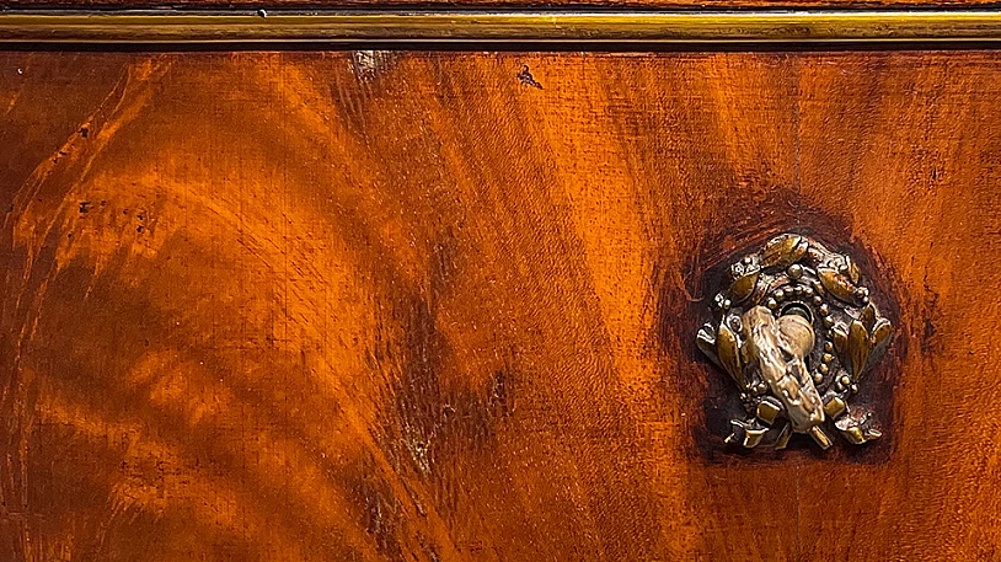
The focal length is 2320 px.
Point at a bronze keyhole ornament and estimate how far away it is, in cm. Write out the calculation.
Location: (796, 343)
Edge pixels: (787, 231), (802, 438)
Size in pixels = sqrt((802 - 787)**2 + (438 - 231)**2) = 208 px
Actual size ~ 4.0 cm
Depth = focal length * actual size / size in pixels = 2320 * 4.0 / 208 = 44.6 cm
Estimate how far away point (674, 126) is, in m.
0.451
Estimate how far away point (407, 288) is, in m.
0.456
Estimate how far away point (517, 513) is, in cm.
45.7
